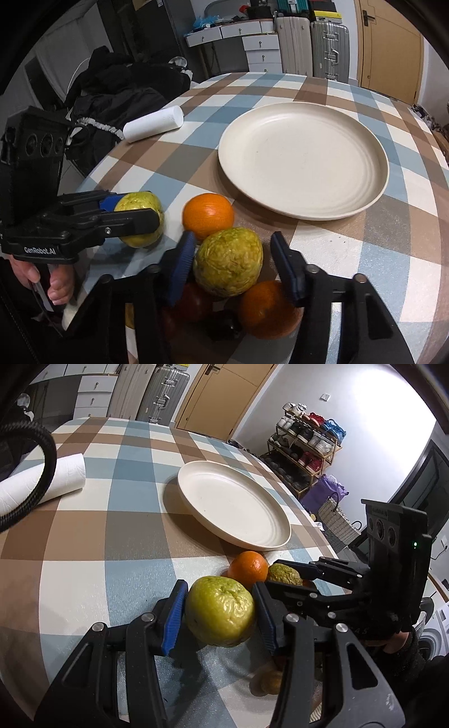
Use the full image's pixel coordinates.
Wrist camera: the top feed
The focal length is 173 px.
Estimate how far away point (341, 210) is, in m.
0.132
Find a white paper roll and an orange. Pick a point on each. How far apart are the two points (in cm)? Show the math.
White paper roll: pixel (154, 123), depth: about 28.6 cm
Orange: pixel (208, 215), depth: about 13.3 cm
Difference across the image: about 20.1 cm
Depth difference = 28.6 - 13.3 = 15.3 cm
Distance = sqrt(difference across the image^2 + depth difference^2) = sqrt(20.1^2 + 15.3^2) = 25.3 cm
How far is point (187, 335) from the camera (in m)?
0.104
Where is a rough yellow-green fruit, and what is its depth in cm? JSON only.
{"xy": [229, 262], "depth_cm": 9.5}
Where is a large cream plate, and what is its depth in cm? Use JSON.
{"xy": [304, 159], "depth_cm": 19.0}
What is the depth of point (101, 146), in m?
0.561
